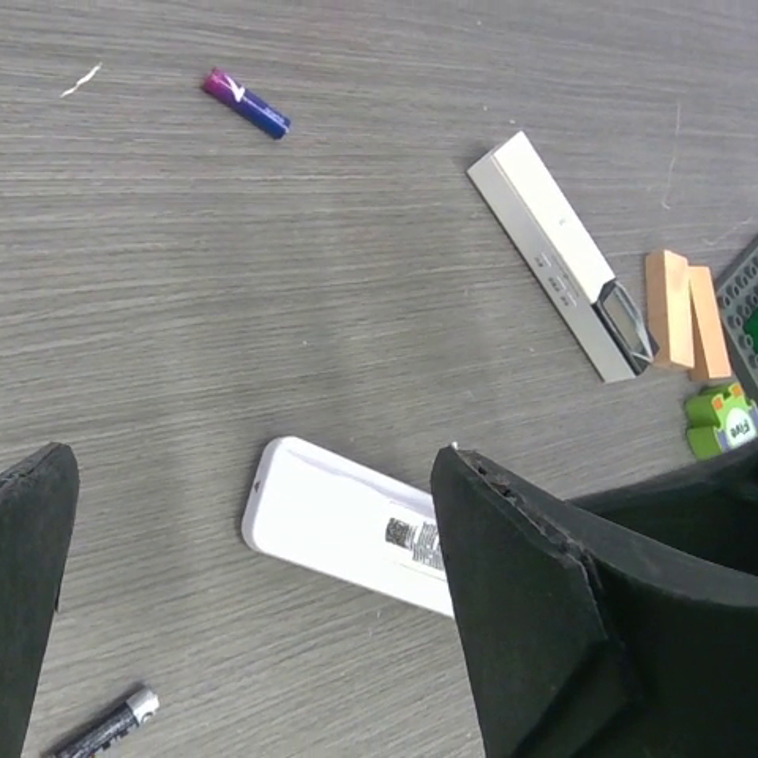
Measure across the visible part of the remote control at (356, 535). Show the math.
Physical size ≈ 4.8 cm
Endpoints: (341, 579), (378, 472)
Size in the image = √((378 - 341)² + (579 - 472)²) = 113 px
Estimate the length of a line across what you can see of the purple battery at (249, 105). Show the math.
Physical size ≈ 4.4 cm
Endpoints: (207, 77), (288, 132)
Size in the image = √((288 - 207)² + (132 - 77)²) = 98 px
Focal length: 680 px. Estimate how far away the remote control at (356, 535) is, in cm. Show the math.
Depth = focal length · physical size / size in the image = 680 · 4.8 / 113 = 28.9 cm
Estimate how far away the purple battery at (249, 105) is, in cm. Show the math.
Depth = focal length · physical size / size in the image = 680 · 4.4 / 98 = 30.5 cm
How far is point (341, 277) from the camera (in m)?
0.329
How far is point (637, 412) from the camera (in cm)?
41.2
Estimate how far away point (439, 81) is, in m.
0.385
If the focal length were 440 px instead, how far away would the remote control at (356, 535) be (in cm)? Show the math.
Depth = focal length · physical size / size in the image = 440 · 4.8 / 113 = 18.7 cm
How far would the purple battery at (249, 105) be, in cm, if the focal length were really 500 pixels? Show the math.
Depth = focal length · physical size / size in the image = 500 · 4.4 / 98 = 22.4 cm
